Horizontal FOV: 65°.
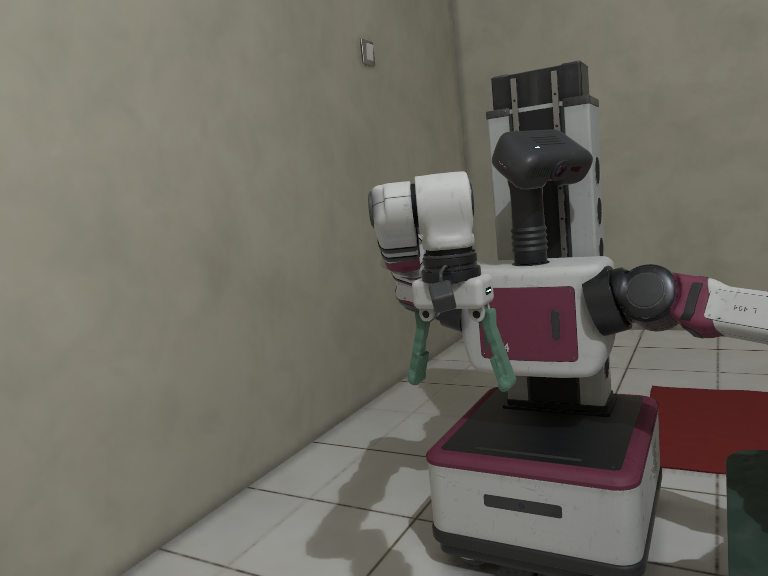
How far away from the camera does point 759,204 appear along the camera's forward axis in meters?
2.48

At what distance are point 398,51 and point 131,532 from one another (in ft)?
6.39

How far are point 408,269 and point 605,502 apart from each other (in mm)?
526

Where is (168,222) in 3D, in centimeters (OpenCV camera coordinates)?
(-49.8, -15.1, 140.2)

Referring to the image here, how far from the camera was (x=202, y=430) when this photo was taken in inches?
58.39

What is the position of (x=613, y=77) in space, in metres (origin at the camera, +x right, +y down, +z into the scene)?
(1.002, -0.919, 2.652)

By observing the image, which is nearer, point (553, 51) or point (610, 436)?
point (610, 436)

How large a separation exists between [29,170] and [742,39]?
256.0cm

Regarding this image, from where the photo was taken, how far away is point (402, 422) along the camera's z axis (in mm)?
1963

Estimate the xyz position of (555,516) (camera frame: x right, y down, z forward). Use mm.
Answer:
(294, 392, 1041)

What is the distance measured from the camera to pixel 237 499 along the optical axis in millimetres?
1558

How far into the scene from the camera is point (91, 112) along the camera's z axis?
4.051ft

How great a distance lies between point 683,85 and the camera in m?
2.53

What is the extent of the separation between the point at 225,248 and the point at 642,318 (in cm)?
101.9

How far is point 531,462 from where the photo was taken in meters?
1.07

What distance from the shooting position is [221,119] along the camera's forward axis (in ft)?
5.11

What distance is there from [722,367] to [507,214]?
1.39m

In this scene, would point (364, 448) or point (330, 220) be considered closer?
point (364, 448)

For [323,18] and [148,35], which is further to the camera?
[323,18]

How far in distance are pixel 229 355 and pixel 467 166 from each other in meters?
1.86

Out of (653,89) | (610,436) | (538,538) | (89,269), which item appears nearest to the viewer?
(538,538)

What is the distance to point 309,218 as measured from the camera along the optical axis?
188.5 cm

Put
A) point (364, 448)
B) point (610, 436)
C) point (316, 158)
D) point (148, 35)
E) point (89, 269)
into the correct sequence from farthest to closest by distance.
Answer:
point (316, 158) > point (364, 448) > point (148, 35) > point (89, 269) > point (610, 436)
